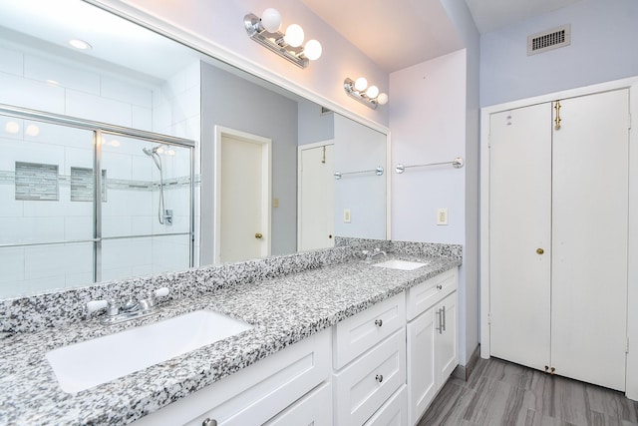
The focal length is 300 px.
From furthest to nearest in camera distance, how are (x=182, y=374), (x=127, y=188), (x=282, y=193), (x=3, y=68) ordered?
(x=282, y=193) → (x=127, y=188) → (x=3, y=68) → (x=182, y=374)

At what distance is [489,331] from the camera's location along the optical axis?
2391mm

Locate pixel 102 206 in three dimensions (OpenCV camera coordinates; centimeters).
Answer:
(-70, -2, 96)

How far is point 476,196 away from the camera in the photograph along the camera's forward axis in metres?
2.38

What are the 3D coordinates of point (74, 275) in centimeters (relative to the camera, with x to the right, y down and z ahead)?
(-75, 19, 92)

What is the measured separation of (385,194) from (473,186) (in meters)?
0.66

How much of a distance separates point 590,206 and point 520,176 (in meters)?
0.45

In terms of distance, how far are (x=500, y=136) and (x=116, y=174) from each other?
254cm

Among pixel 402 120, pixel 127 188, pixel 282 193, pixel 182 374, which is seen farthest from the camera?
pixel 402 120

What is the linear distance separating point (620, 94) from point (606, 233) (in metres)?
0.90

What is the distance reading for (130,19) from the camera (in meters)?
0.96

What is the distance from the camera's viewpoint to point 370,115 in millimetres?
2203

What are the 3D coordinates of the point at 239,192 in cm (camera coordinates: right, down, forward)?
(-36, -10, 137)

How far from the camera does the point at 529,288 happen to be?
7.30ft

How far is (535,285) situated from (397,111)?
169 centimetres

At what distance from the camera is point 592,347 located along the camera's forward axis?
6.58 feet

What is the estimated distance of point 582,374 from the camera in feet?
6.69

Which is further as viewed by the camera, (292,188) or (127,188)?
(292,188)

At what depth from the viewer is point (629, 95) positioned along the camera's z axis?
6.16ft

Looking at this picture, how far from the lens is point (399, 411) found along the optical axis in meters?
1.38

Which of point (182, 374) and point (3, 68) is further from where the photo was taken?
point (3, 68)

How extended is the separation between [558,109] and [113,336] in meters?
2.82

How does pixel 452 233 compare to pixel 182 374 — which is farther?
pixel 452 233
